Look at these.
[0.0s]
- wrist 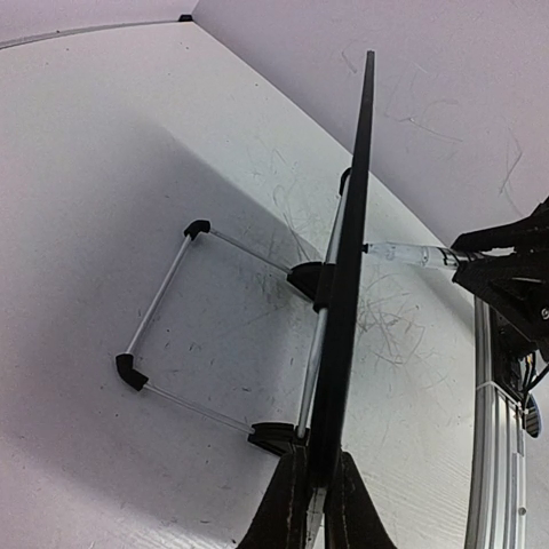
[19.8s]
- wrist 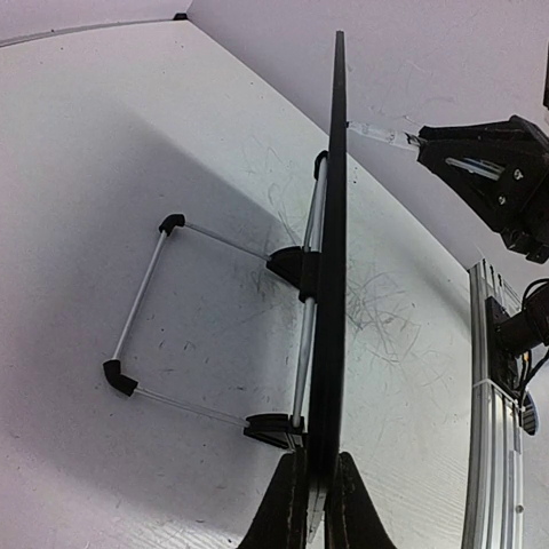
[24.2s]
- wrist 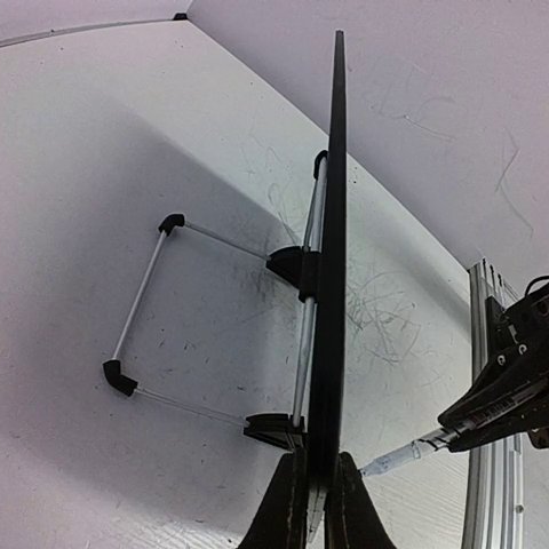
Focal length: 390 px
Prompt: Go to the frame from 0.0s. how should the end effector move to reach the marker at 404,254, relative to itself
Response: The fingertips need to go 0.038 m to the right, 0.017 m up and 0.099 m forward.

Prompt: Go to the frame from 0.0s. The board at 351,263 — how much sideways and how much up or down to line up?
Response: 0.007 m to the right and 0.049 m up.

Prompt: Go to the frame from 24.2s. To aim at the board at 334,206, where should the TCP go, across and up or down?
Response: Correction is 0.003 m to the right and 0.058 m up.

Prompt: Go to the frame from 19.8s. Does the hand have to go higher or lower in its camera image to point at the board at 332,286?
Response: Should be up.

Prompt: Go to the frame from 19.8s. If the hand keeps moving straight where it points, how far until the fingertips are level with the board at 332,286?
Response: I'd say 0.012 m.

